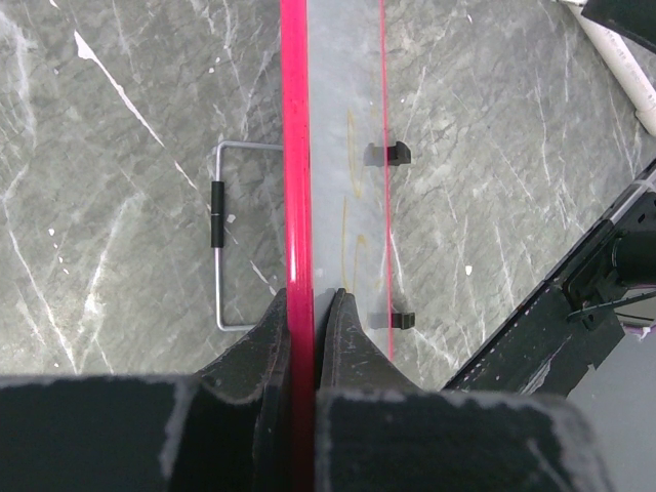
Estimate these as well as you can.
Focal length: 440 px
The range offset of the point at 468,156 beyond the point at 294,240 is thirty-five centimetres.
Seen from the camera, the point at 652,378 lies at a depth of fifty-five centimetres.
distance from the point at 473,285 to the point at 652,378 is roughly thirty-one centimetres
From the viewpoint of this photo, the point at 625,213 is fifty-four centimetres away.
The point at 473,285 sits forty-five centimetres from the camera.
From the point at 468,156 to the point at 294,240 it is thirty-nine centimetres.
